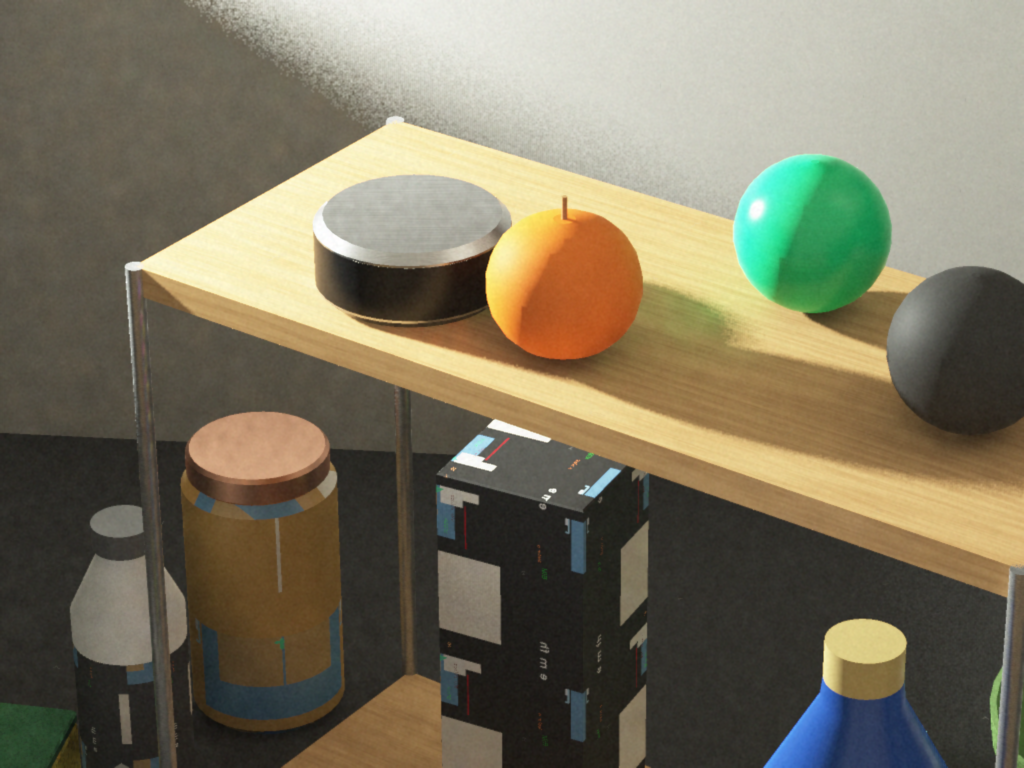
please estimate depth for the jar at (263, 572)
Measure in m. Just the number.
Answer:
1.72
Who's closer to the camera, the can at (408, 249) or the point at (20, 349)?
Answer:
can at (408, 249)
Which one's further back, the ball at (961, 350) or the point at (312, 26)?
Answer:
point at (312, 26)
